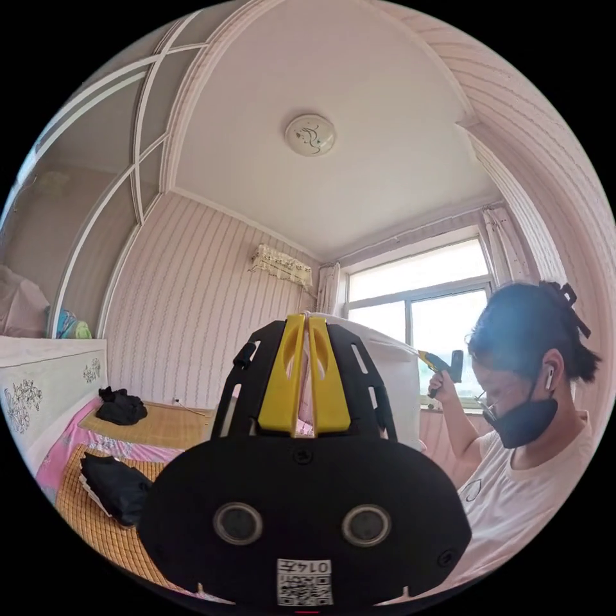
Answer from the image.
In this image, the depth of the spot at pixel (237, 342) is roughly 2.29m.
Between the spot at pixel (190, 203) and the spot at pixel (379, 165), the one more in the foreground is the spot at pixel (379, 165).
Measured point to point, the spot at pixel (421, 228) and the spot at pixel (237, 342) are 2.80m apart.
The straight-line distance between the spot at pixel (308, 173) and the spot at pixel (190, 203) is 1.63m.
